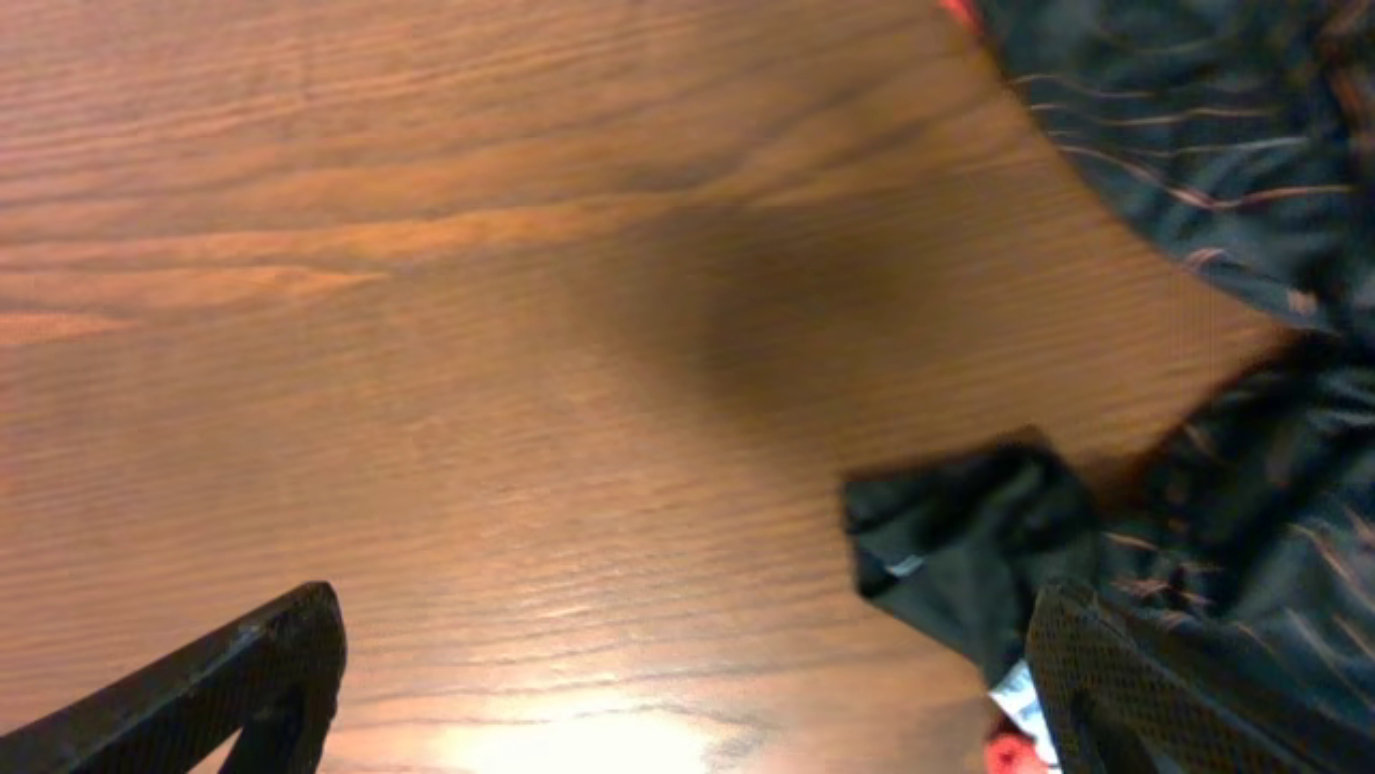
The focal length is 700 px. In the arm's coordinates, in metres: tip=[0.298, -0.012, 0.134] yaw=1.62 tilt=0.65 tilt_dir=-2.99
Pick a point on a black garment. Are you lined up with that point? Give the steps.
Black garment: at (1238, 560)
Spot straight below the gripper: (715, 578)
Offset right in the image ≈ 0.164 m
Offset up in the image ≈ 0.008 m
Image right, in the arm's axes = (cos(yaw), sin(yaw)) = (cos(1.62), sin(1.62)) = (-0.049, 0.999)
Image up, in the arm's axes = (-sin(yaw), cos(yaw)) = (-0.999, -0.049)
Move = offset right × image right + offset up × image up = 0.164 × (-0.049, 0.999) + 0.008 × (-0.999, -0.049) = (-0.016, 0.163) m
New position = tip + move = (0.298, -0.012) + (-0.016, 0.163) = (0.282, 0.151) m
Distance to move = √((-0.016)² + 0.163²) = 0.164 m
Lined up (within 0.02 m)? 0.164 ≥ 0.02, so no
